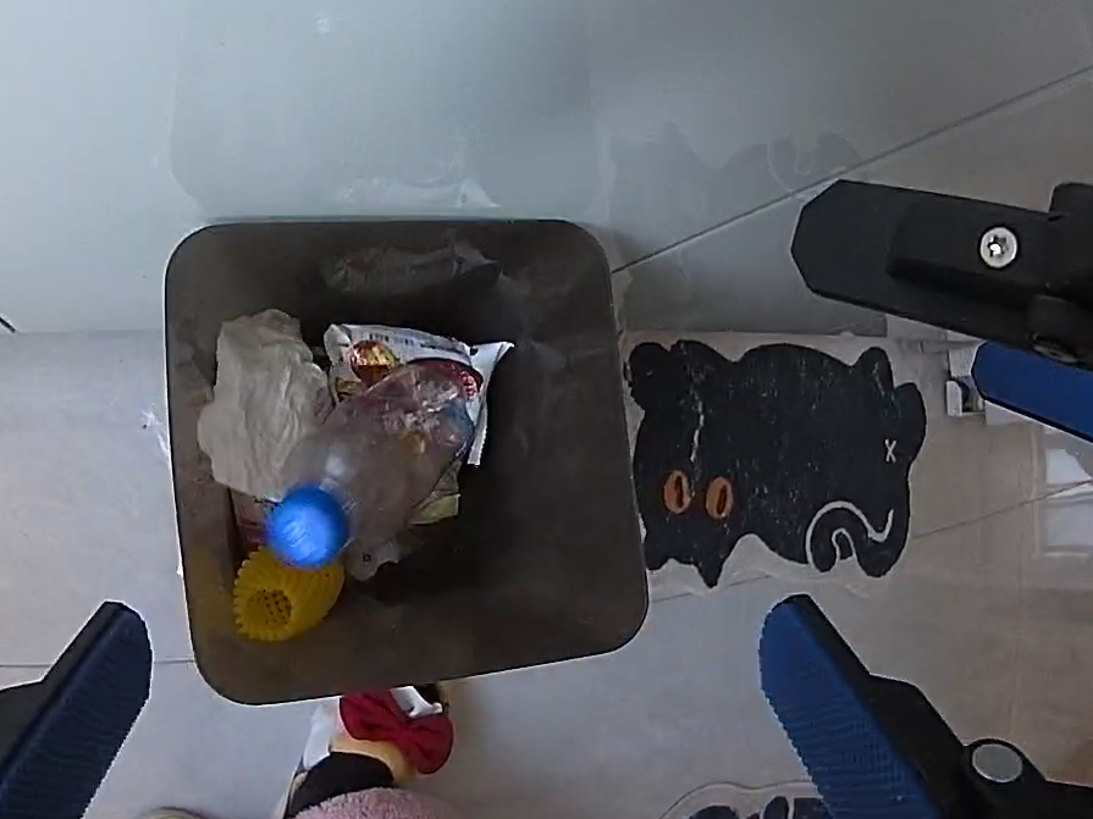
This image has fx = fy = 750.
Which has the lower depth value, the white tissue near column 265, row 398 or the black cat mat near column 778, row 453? the white tissue
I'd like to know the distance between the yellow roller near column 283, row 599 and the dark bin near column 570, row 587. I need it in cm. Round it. 14 cm
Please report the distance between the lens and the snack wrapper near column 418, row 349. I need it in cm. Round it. 39 cm
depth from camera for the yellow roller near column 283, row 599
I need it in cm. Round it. 36 cm
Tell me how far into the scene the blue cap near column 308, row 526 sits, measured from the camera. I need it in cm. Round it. 29 cm
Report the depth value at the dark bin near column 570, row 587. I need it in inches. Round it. 14 in
